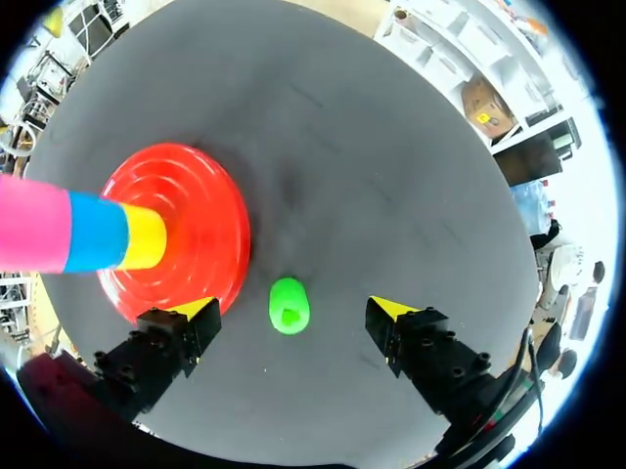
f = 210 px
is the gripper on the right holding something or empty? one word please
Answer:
empty
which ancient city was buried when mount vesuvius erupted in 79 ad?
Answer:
pompeii was buried by the eruption, along with nearby herculaneum.
How far do you reckon the spot at pixel column 388, row 116 is from the green cylinder near column 290, row 306? Roughly is fine.
Answer:
roughly 8 in
From the camera, how far is the green cylinder near column 290, row 306? Roughly is fine.
Answer:
roughly 4 in
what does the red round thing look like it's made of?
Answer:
shiny plastic, by the look of it
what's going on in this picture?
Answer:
two black robot grippers with yellow tips are over a dark round-looking table holding a red plate, a small green object and a stack of colourful pieces, with a cluttered room around it.
